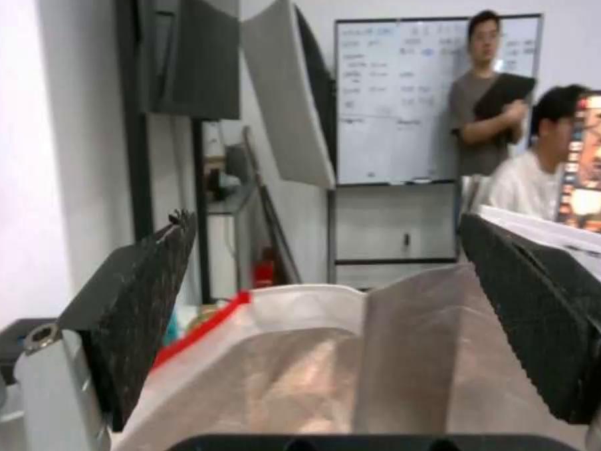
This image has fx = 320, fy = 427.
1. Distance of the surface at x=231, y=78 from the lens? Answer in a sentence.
The surface at x=231, y=78 sits about 132 cm away.
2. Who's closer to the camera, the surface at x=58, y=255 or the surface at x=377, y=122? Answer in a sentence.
The nearer one is the surface at x=58, y=255.
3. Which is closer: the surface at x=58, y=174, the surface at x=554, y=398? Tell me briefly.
the surface at x=554, y=398
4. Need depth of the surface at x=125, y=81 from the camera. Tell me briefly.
Close to 69 cm.
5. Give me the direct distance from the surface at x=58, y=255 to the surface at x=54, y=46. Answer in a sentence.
I get 31 cm.
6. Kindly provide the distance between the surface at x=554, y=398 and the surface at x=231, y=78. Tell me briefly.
roughly 137 cm
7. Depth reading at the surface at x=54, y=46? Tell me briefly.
Somewhere near 63 cm.
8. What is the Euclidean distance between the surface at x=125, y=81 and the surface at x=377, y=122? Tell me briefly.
Roughly 214 cm.
